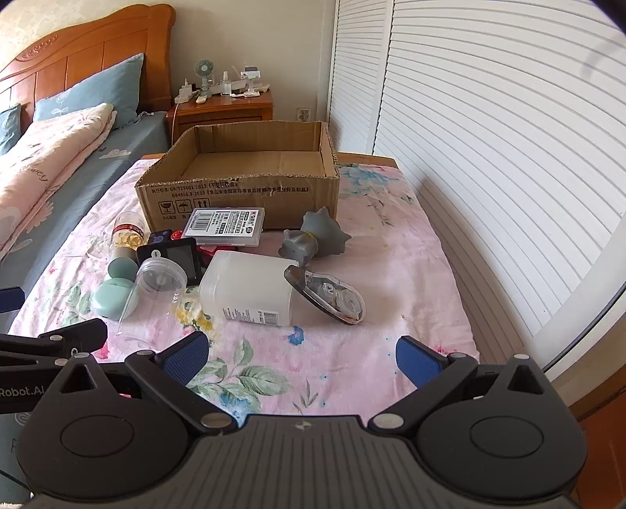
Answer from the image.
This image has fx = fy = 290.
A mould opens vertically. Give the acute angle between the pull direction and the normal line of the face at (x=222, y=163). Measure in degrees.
2°
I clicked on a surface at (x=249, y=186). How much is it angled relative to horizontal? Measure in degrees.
90°
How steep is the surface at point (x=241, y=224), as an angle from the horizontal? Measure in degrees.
5°
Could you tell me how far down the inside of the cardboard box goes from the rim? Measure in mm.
64 mm
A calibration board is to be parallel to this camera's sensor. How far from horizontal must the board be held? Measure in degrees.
48°
